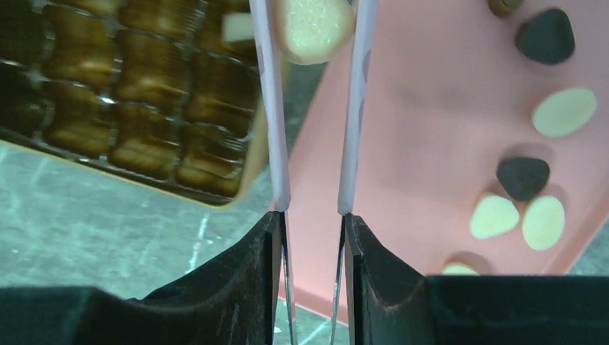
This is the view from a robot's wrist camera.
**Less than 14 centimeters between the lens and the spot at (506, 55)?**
no

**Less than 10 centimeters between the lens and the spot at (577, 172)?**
no

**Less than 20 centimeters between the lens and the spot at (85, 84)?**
no

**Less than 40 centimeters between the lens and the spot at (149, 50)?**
yes

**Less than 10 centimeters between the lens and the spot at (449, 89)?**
no

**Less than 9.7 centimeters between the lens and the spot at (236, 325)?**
yes

